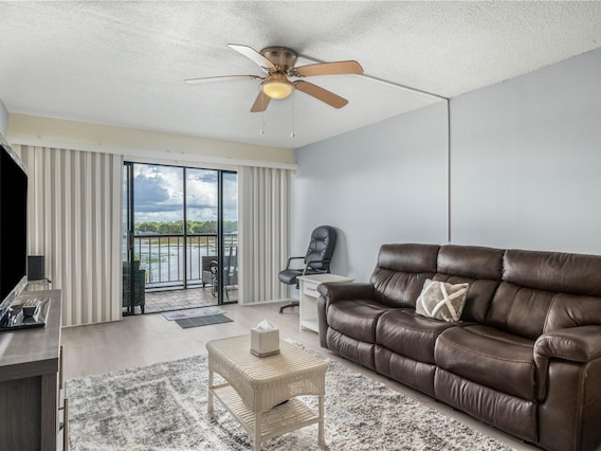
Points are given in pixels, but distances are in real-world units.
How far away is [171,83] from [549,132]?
10.3ft

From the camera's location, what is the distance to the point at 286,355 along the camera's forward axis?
89.2 inches

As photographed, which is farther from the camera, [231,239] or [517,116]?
[231,239]

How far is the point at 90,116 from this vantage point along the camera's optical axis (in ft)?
14.3

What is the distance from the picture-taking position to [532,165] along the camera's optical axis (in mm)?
3021

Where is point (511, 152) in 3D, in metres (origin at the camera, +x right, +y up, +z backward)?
(1.80, 0.62, -3.17)

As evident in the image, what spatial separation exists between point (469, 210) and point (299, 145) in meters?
3.10

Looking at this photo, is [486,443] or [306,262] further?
[306,262]

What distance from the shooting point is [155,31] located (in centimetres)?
239

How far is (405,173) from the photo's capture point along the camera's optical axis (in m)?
4.14

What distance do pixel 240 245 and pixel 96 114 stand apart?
2.51 metres

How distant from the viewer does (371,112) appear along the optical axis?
4.15 meters

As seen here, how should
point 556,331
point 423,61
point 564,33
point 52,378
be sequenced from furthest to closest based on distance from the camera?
point 423,61 > point 564,33 > point 556,331 > point 52,378

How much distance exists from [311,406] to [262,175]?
398 centimetres

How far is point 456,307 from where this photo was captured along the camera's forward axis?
9.38ft

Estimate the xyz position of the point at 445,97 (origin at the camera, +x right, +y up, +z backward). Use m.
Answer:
(1.43, 1.25, -3.67)

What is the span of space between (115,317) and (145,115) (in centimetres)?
248

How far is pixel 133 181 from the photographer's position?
5059 mm

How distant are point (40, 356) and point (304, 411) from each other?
1.41 metres

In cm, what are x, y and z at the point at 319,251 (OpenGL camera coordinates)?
(26, -36, -522)

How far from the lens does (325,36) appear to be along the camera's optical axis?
2424mm

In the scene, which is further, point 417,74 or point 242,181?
point 242,181

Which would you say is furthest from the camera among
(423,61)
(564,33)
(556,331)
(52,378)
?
(423,61)
